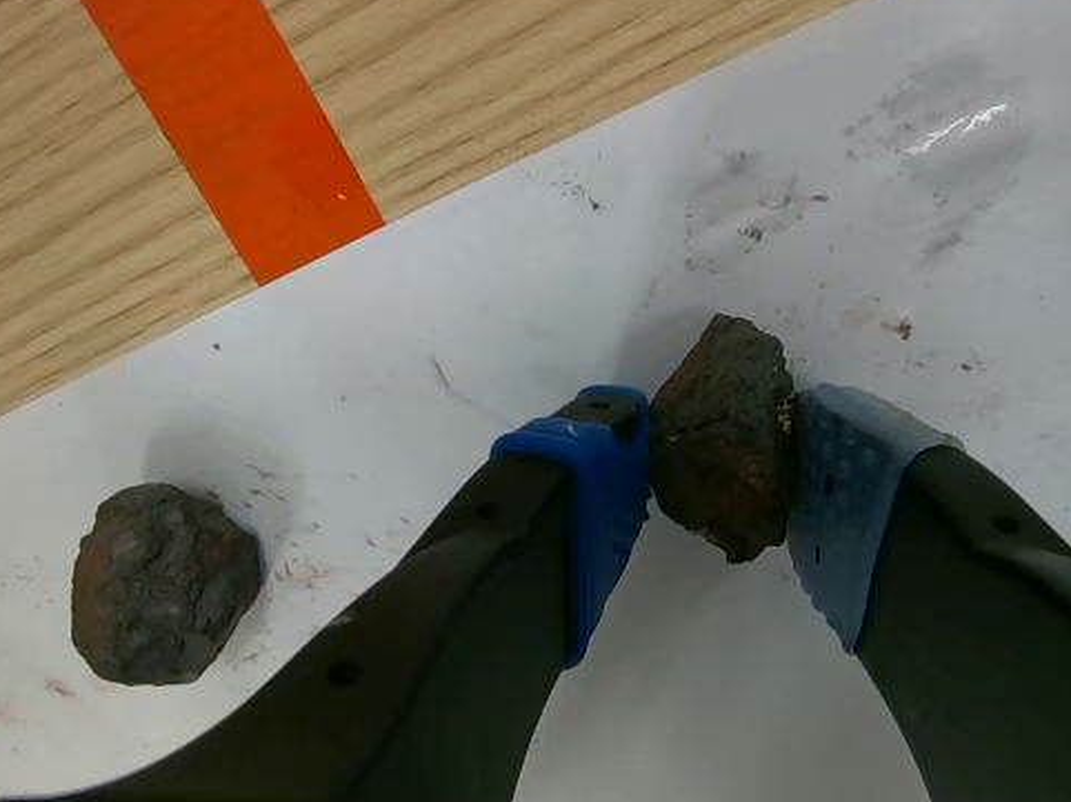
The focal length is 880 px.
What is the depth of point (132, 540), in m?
0.117
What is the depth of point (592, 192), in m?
0.107
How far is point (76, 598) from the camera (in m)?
0.116
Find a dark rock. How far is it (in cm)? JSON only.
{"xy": [165, 572], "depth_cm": 11.8}
